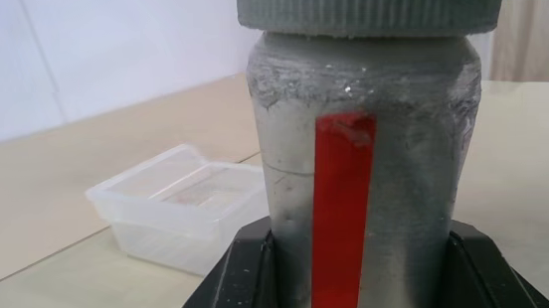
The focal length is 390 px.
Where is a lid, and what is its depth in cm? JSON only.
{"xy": [369, 0], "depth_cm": 5.5}
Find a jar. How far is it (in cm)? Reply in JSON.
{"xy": [359, 253], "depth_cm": 6.9}
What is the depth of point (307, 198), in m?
0.070
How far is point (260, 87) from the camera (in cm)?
6.7
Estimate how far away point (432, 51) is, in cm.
6.1
